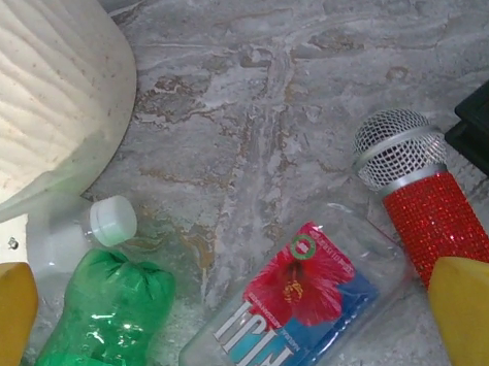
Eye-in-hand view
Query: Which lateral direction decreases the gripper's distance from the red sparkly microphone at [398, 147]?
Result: right
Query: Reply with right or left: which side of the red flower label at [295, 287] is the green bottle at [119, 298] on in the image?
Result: left
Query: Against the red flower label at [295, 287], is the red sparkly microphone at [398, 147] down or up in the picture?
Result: up
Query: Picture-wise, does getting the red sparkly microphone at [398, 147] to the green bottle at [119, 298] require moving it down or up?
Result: down
